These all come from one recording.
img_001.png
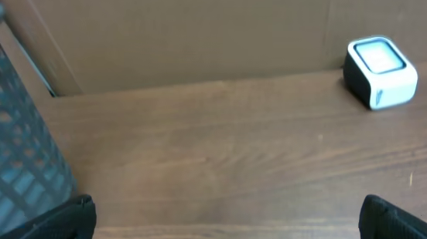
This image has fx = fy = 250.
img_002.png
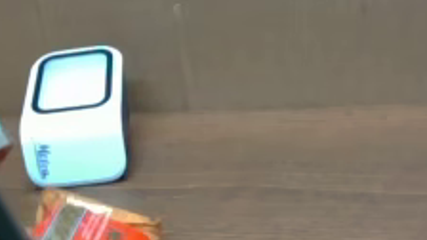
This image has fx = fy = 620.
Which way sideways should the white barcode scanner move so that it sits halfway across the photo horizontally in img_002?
right
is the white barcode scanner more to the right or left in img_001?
right
